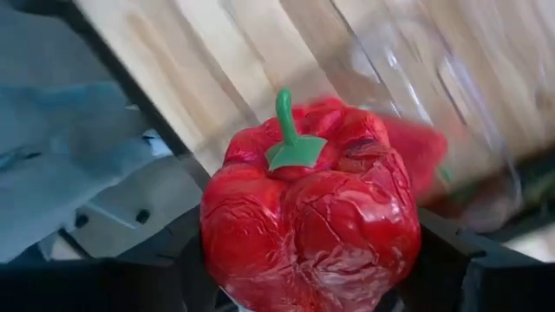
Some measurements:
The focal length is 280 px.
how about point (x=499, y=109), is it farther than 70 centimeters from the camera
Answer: No.
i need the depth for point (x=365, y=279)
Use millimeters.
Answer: 72 millimeters.
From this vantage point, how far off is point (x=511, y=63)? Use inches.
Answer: 10.2 inches.
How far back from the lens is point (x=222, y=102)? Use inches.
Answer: 12.5 inches.
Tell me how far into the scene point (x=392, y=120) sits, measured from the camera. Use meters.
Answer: 0.294 meters.
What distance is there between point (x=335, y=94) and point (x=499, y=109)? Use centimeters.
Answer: 16.0 centimeters.
